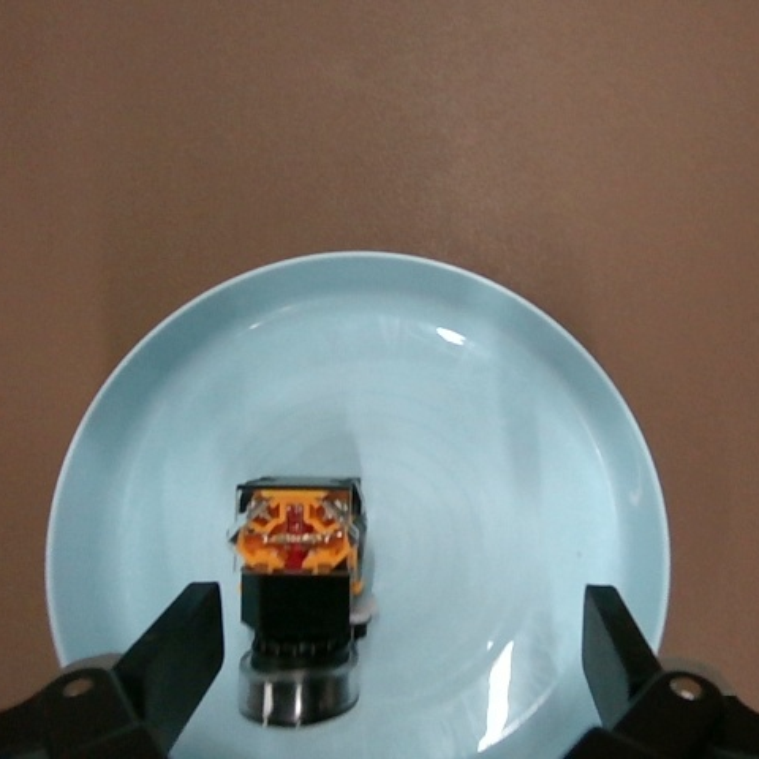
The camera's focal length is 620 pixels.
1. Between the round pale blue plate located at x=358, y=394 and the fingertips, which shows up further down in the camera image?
In the camera image, the fingertips appear further down.
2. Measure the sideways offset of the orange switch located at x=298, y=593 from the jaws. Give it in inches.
Just about 1.1 inches left.
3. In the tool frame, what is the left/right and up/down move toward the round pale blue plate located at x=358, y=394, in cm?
Shift 1.7 centimetres left and 5.6 centimetres up.
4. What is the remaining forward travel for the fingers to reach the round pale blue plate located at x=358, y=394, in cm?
That'd be 4.0 centimetres.
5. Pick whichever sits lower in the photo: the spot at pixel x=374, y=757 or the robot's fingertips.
The spot at pixel x=374, y=757 is lower in the photo.
